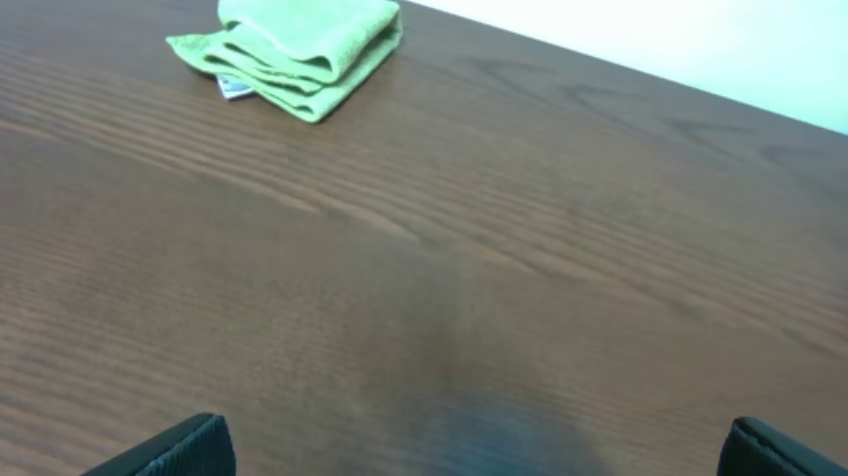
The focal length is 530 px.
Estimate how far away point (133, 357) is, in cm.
22.8
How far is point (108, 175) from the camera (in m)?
0.295
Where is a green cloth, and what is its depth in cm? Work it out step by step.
Pixel: (310, 35)
Edges: (219, 0), (372, 71)
Size in the image = √((372 - 219)² + (71 - 0)²) = 169 px
Actual size ≈ 12.5 cm
Distance = focal length × actual size / size in the image = 530 × 12.5 / 169 = 39.2 cm
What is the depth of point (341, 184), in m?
0.336
